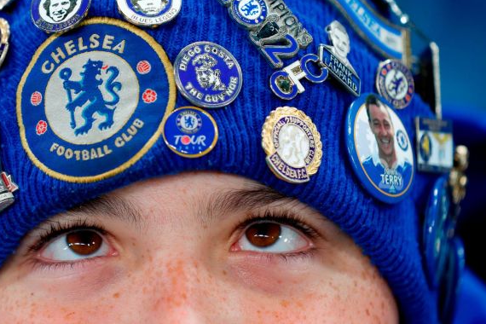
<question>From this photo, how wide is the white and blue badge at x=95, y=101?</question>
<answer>Around 2.2 inches</answer>
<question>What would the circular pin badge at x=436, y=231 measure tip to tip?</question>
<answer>Around 1.6 inches</answer>
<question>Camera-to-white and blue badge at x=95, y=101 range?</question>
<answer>Around 16.7 inches</answer>
